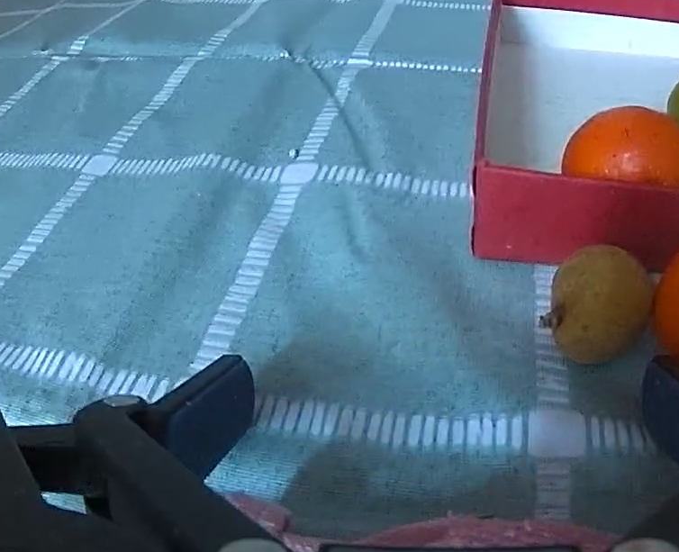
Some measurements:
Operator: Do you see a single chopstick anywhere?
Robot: Nope
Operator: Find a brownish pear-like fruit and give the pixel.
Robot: (600, 303)
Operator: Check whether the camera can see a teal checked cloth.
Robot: Yep
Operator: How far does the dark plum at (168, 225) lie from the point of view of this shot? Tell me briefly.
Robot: I don't see the dark plum anywhere in the frame.
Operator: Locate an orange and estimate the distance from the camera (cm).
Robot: (636, 149), 17 centimeters
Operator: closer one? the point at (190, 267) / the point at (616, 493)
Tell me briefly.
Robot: The point at (616, 493) is closer to the camera.
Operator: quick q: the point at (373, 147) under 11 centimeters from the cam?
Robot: Nope
